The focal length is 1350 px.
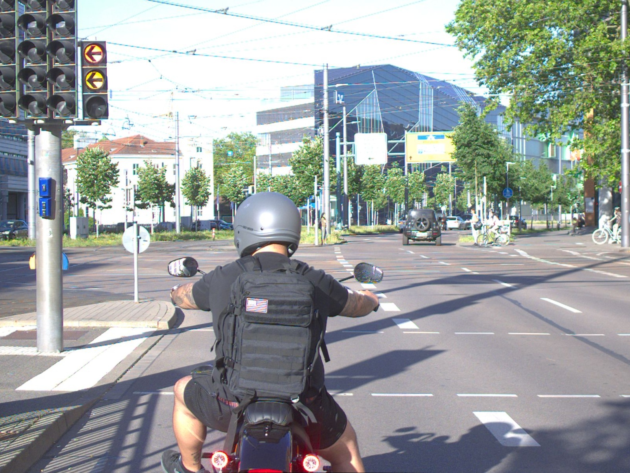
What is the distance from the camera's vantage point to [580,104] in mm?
64937

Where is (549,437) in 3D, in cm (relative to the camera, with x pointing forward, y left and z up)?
(925, -161, -136)

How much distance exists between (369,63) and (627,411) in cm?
2642

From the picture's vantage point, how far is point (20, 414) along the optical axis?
958 cm

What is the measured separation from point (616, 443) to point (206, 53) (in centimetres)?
2478

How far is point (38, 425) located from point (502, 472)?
3.01 m

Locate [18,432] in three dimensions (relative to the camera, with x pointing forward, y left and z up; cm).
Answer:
(860, 189, -124)

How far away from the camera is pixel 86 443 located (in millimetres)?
8852

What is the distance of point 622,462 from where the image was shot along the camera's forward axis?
8408 mm

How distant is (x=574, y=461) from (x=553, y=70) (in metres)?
58.6

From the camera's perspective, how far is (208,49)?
32.7 meters

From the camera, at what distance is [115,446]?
8770 mm

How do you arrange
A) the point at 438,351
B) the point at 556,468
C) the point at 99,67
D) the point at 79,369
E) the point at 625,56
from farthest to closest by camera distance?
the point at 625,56, the point at 438,351, the point at 99,67, the point at 79,369, the point at 556,468

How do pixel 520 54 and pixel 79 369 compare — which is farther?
pixel 520 54

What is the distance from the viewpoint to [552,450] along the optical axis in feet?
29.0

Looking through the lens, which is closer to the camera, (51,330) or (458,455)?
(458,455)

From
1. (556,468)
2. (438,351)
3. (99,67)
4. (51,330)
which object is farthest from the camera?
(51,330)

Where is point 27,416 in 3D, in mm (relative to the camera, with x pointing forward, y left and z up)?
(9201, 1960, -1221)

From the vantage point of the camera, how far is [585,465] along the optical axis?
27.1 ft

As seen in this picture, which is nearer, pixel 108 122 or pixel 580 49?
pixel 108 122

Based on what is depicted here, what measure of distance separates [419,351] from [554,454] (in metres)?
6.47

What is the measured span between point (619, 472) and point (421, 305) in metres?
13.6

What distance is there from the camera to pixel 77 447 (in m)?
8.73
